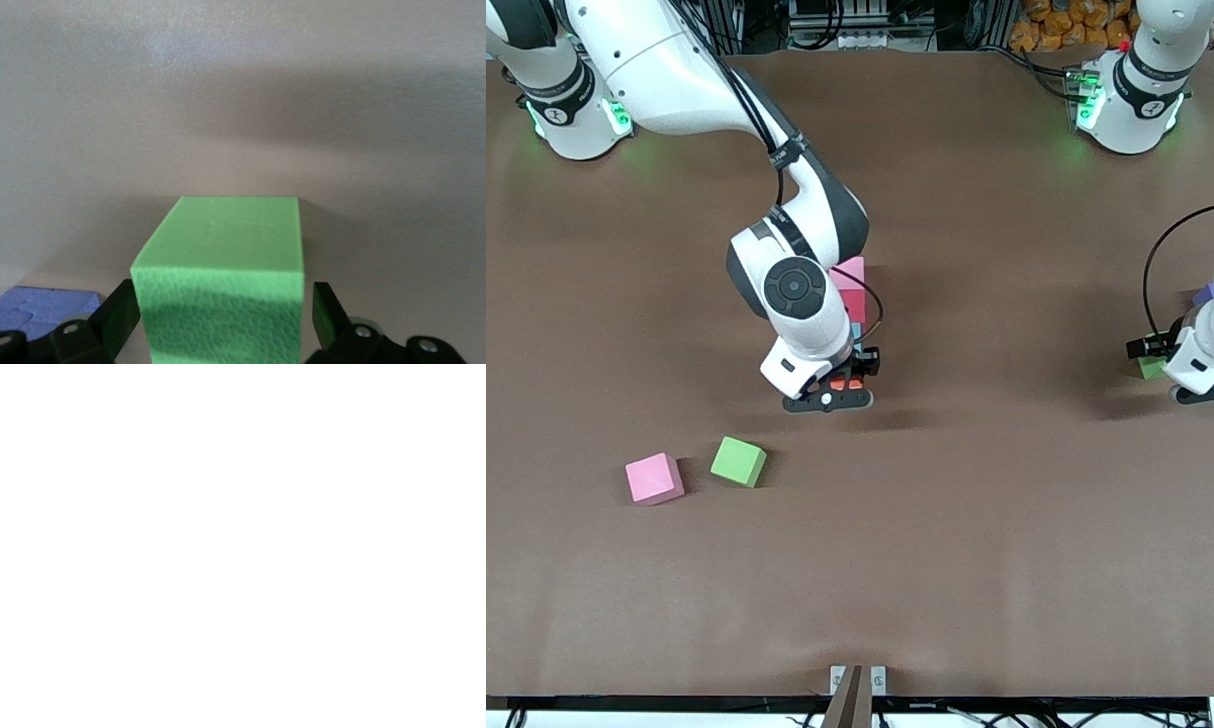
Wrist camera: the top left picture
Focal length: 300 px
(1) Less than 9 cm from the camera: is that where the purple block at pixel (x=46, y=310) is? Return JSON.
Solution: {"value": false}
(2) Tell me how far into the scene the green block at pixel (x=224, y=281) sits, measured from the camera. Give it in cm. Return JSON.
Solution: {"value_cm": 9.8}
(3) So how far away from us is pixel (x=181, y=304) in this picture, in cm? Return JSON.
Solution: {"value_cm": 10.4}
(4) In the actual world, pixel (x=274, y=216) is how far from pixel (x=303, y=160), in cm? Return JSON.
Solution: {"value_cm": 3.2}
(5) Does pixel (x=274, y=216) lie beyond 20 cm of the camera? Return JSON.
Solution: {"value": false}
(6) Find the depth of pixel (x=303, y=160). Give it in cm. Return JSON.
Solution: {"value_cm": 14.1}
